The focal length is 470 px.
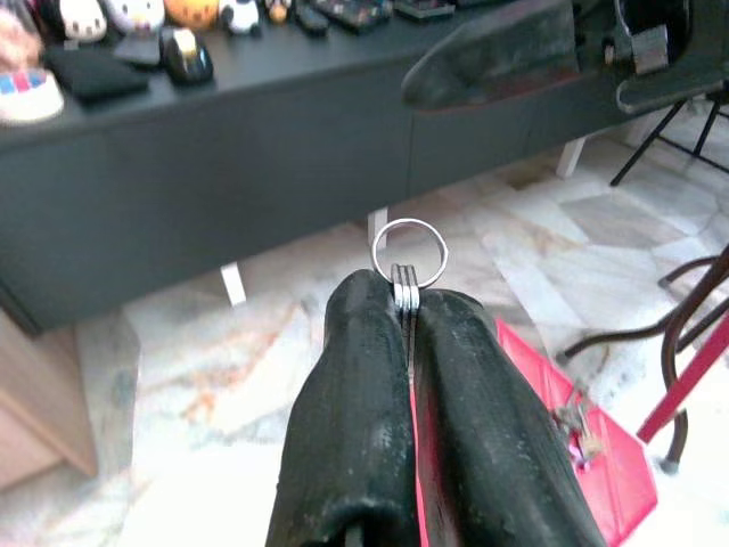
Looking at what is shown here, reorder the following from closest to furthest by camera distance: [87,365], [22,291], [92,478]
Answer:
[22,291] → [92,478] → [87,365]

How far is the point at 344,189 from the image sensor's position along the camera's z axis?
3.137 feet

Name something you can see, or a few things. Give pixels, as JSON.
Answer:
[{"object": "silver key ring", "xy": [409, 252]}]

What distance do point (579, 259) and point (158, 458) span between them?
3.678 ft

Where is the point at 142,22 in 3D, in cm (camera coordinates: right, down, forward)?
(-41.7, -46.1, 84.5)

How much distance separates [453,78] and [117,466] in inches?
37.76

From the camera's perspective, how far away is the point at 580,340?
3.520 ft

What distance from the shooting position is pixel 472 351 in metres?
0.07

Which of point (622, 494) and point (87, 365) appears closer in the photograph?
point (622, 494)

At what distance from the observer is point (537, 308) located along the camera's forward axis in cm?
114.0

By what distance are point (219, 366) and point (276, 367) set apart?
0.12 metres

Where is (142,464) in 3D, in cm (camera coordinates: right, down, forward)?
(-42.5, 36.2, 86.2)

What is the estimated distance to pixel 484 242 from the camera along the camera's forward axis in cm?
130.2

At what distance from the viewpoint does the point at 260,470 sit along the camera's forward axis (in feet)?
2.82

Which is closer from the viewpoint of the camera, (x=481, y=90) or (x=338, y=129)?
(x=481, y=90)

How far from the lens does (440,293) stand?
92 millimetres

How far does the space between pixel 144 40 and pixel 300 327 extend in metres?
0.65

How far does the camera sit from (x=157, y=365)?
100.8 centimetres
